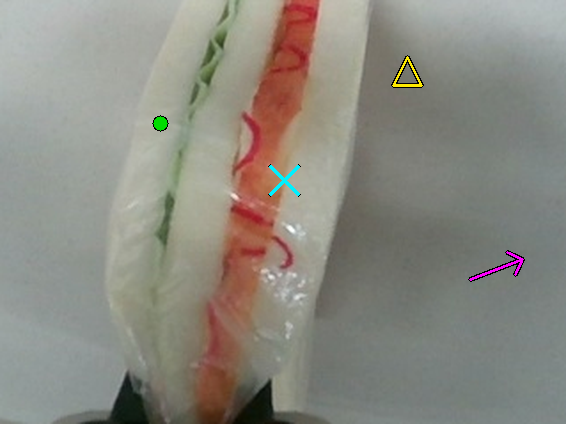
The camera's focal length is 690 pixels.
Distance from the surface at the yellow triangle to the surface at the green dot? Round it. 10 cm
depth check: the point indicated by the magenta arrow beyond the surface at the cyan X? Yes
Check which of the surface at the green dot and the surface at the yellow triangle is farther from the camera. The surface at the yellow triangle
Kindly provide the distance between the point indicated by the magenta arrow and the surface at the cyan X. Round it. 13 cm
